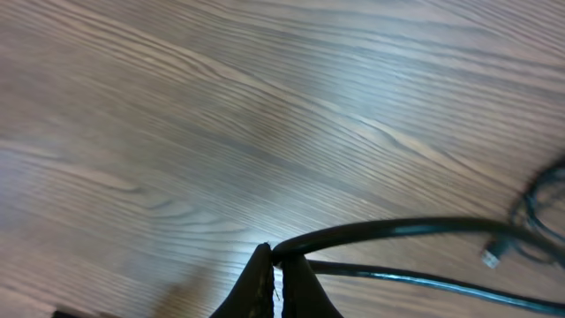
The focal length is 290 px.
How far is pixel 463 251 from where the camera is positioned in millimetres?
326

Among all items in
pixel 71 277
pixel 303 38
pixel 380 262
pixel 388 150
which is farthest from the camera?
pixel 71 277

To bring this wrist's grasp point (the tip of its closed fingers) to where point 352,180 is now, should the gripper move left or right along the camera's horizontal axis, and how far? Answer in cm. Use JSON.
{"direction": "right", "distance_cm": 7.6}

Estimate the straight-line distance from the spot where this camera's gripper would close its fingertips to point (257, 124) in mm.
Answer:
221

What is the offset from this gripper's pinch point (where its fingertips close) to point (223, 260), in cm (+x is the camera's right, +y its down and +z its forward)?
(-7.0, 8.6, 24.7)

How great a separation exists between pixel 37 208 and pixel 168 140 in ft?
0.61

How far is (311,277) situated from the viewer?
2.81 inches

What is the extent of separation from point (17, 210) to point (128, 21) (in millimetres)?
263

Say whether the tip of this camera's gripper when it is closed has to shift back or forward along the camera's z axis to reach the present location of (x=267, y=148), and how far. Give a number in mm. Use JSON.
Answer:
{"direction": "forward", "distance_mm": 213}

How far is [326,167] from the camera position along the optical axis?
31.0 centimetres

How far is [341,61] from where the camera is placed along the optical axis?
28.6cm

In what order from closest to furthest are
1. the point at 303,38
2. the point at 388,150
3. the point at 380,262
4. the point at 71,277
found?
the point at 303,38, the point at 388,150, the point at 380,262, the point at 71,277

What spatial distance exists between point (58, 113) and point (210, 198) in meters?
0.19

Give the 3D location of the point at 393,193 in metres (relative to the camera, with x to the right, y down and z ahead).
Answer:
(0.121, 0.038, 0.314)

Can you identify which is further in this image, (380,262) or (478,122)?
(380,262)

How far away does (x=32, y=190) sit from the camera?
33.2 centimetres

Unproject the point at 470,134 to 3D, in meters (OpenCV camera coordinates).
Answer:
(0.195, -0.026, 0.296)

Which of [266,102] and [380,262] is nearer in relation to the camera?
[266,102]

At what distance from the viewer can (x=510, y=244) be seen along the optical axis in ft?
1.05

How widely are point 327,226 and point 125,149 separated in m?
0.24

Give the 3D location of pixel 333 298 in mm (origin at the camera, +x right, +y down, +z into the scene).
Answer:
(61, 169, 347)

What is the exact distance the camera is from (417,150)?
30.2 cm

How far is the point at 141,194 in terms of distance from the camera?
32.7cm

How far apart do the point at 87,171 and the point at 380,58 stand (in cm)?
34.1

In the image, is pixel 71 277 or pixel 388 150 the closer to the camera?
pixel 388 150

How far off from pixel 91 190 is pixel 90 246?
74 millimetres

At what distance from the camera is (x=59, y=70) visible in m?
0.30
